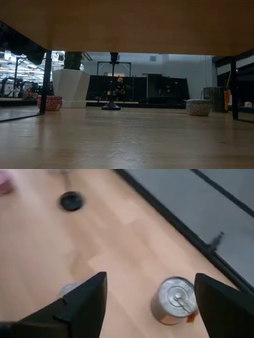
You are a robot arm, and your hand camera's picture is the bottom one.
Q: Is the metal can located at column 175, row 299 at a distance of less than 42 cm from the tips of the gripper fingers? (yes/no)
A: yes
